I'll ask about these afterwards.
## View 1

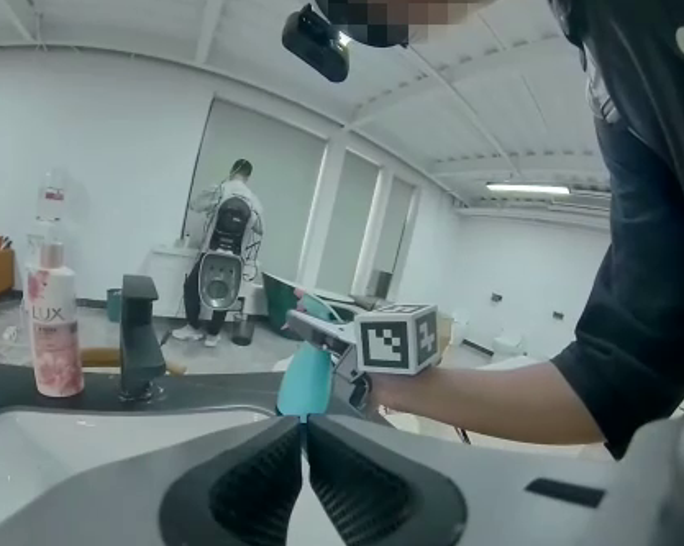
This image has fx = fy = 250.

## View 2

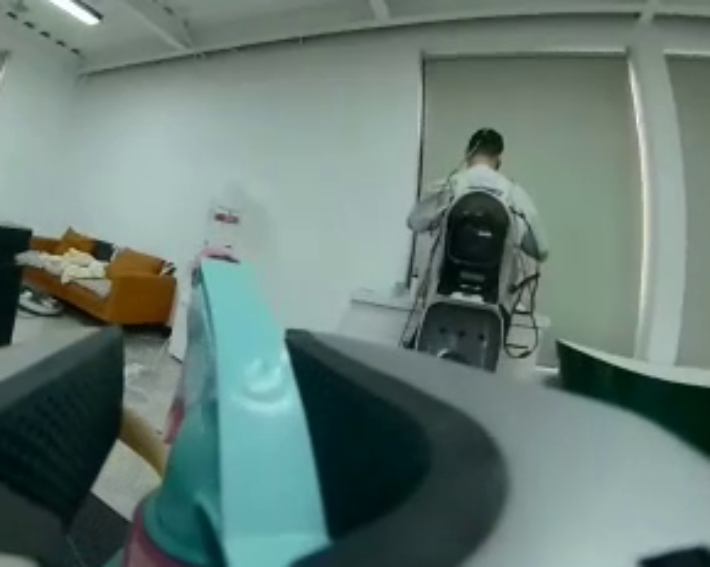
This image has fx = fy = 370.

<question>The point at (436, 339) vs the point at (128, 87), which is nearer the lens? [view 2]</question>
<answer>the point at (436, 339)</answer>
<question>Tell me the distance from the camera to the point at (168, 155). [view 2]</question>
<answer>3.03 meters</answer>
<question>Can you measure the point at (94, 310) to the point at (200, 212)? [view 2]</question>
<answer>1.21 meters</answer>
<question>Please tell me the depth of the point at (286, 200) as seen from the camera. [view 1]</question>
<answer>3.02 meters</answer>
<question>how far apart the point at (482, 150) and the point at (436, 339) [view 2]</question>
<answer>0.89 meters</answer>
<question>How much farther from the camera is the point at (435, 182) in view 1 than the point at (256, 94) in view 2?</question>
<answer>1.57 meters</answer>
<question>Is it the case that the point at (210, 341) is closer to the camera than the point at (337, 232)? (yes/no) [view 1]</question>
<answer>yes</answer>
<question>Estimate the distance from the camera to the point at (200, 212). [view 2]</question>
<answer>2.97 meters</answer>
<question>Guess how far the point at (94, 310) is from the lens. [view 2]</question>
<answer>2.43 meters</answer>
